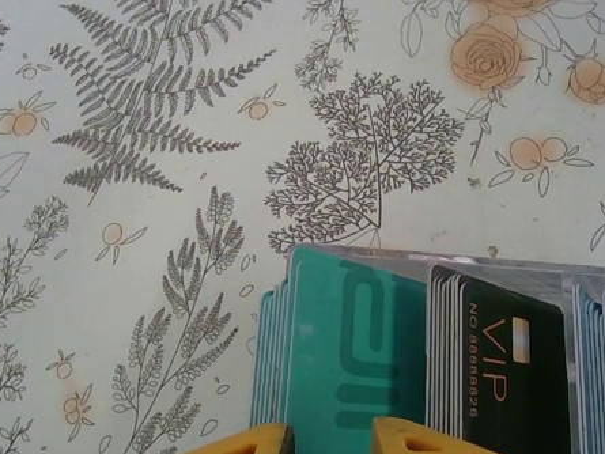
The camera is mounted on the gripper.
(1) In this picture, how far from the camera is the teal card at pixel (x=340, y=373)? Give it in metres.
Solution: 0.119 metres.
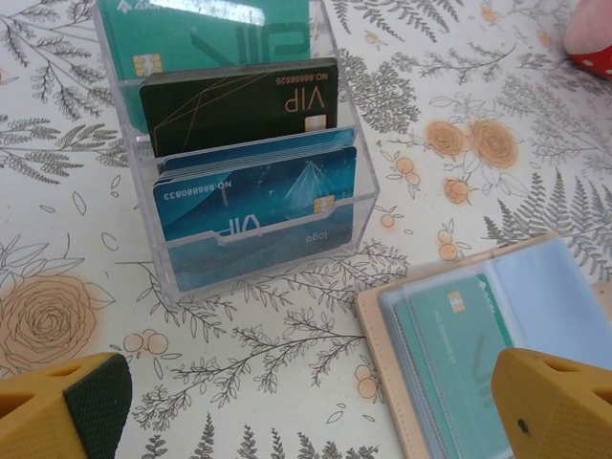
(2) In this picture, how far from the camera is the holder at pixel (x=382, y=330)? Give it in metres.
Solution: 0.195 metres.
